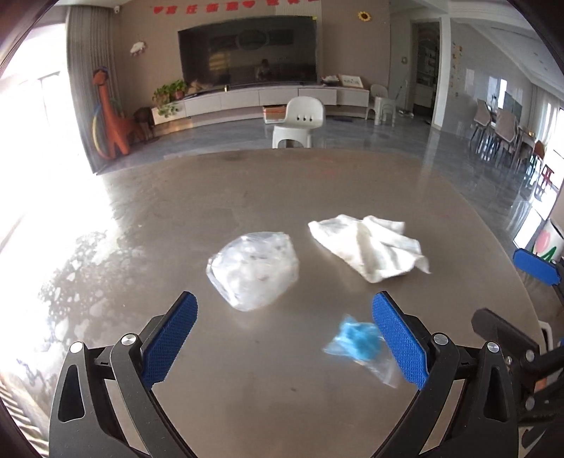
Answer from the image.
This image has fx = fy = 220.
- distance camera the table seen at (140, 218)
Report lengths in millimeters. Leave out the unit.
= 339
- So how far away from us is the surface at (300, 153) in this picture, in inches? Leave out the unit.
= 20.0
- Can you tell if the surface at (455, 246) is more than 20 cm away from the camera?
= yes
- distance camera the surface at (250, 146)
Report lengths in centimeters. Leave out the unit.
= 173.9
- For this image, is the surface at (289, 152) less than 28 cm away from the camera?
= no
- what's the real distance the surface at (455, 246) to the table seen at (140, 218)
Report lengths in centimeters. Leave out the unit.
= 54.5
